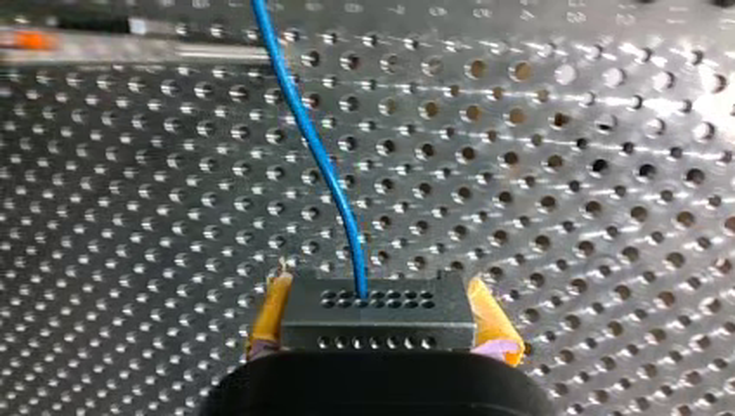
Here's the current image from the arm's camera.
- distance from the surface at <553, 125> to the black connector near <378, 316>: 7 inches
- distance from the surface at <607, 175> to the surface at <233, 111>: 7 inches
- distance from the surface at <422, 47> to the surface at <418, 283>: 6 inches
